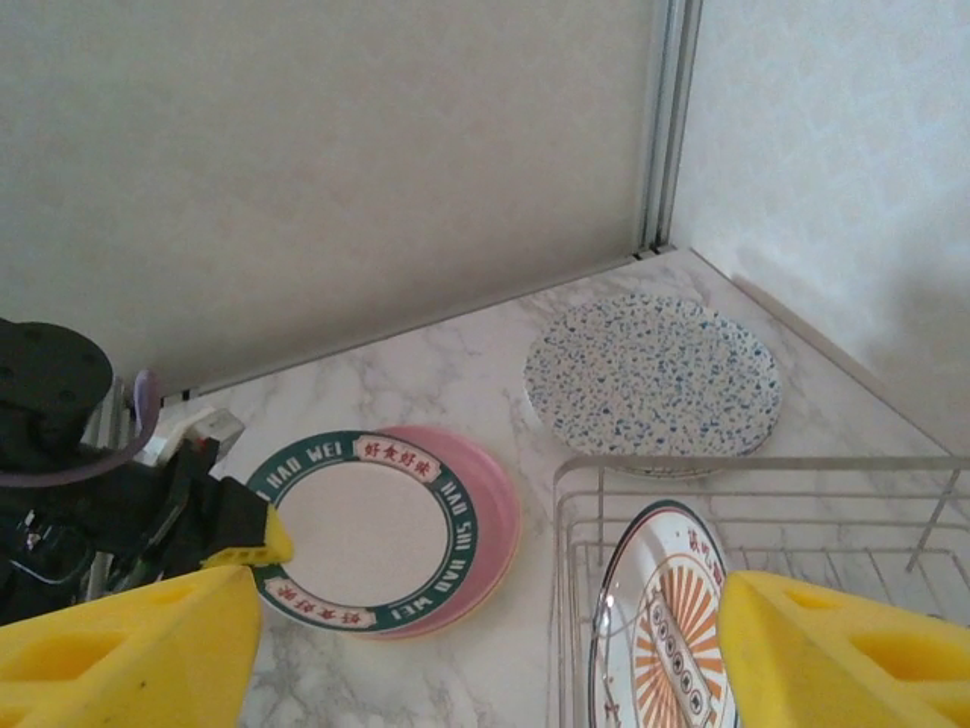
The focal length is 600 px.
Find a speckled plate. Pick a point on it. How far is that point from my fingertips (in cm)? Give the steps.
Where the fingertips would meet: at (488, 599), depth ≈ 9.3 cm
Speckled plate: at (631, 375), depth ≈ 61.4 cm
Forward = object depth - fingertip depth = 61.4 - 9.3 = 52.1 cm
Right of the fingertips ≈ 15.0 cm
Down from the fingertips ≈ -3.0 cm
Straight-line distance = √(forward² + right² + down²) = √(52.1² + 15.0² + (-3.0)²) = 54.3 cm
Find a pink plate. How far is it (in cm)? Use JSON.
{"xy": [493, 493], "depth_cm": 51.3}
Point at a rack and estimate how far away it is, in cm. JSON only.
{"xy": [857, 537], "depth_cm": 47.9}
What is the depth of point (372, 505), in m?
0.486
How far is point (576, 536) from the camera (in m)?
0.502
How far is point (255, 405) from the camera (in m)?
0.652
